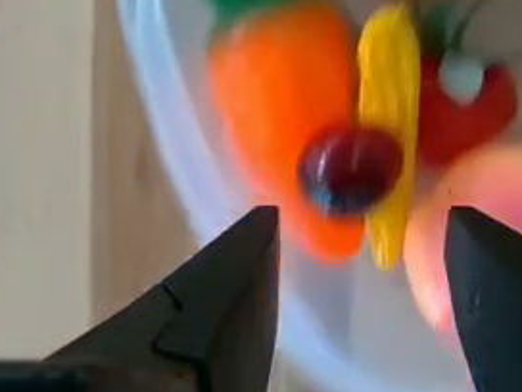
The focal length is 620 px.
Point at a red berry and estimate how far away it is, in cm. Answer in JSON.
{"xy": [354, 154], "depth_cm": 14.5}
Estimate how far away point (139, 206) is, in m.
0.21
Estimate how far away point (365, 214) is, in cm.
15.3
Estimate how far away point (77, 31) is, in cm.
21.4
